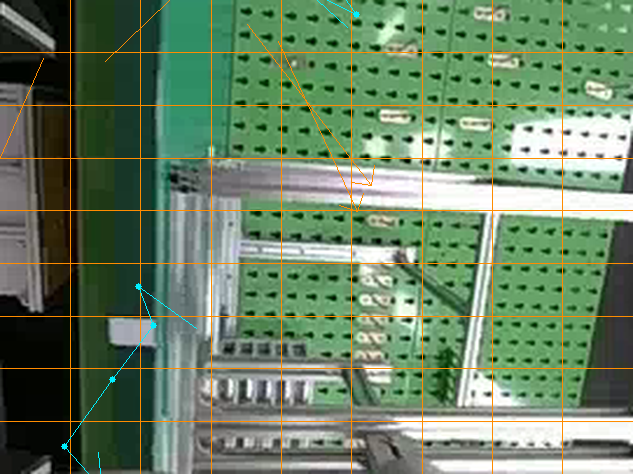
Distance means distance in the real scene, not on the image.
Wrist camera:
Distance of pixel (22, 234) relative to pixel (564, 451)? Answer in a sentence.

It comes to 80.4 cm.

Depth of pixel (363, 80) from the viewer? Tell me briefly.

Maybe 117.8 cm.

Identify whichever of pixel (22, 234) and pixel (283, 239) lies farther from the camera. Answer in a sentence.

I'd go with pixel (283, 239).

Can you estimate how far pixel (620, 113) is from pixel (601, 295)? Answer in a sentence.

It's about 48.2 cm.

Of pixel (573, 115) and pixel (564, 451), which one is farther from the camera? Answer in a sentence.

Pixel (573, 115) is farther.

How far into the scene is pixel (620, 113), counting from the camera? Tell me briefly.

Somewhere near 127.3 cm.

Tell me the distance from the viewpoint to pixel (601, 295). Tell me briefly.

Close to 139.3 cm.

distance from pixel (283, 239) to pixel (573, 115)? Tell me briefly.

About 77.3 cm, straight-line.

